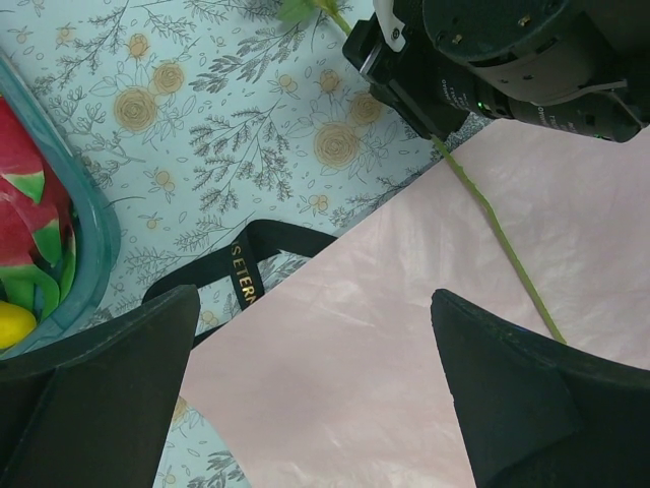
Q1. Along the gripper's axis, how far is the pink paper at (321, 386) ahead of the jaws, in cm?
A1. 5.1

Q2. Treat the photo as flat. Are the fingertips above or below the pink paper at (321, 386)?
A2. above

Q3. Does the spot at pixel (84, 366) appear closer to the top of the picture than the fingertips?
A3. no

